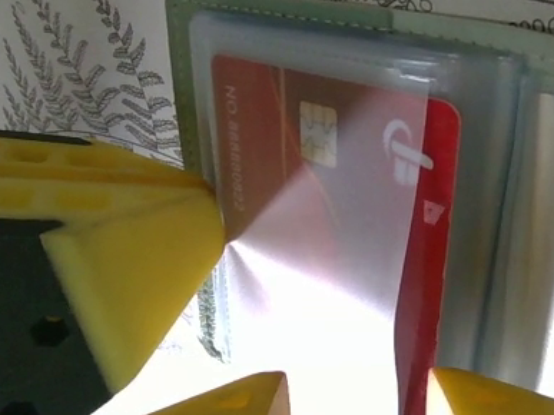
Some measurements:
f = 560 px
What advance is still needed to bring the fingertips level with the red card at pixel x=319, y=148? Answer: 0.025 metres.
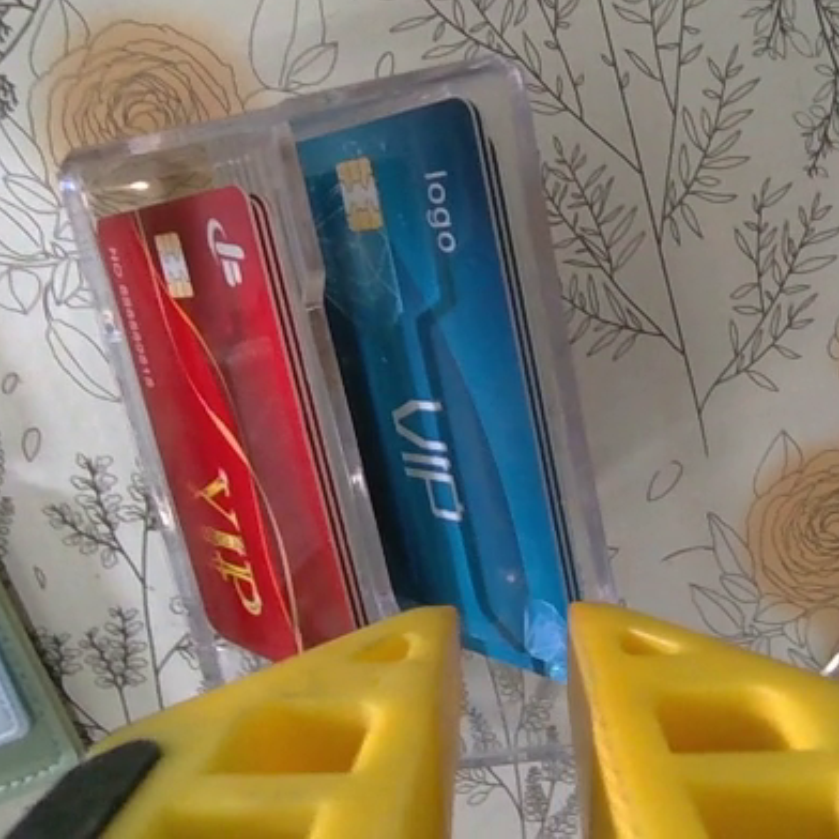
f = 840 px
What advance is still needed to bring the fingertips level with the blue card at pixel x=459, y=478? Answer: 0.039 metres.
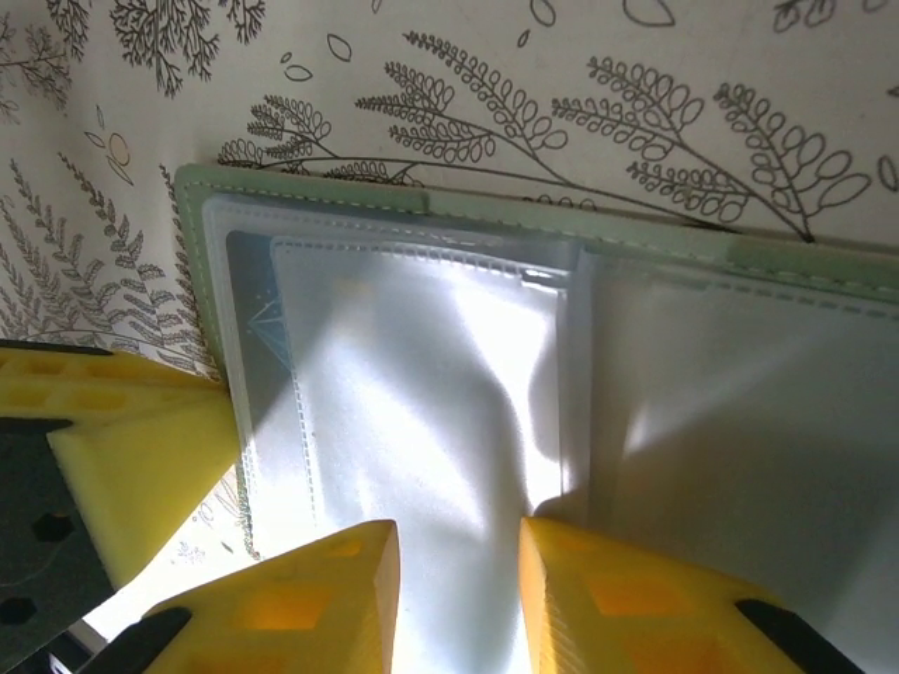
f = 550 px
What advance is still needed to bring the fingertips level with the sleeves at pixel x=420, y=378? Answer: 0.015 metres.
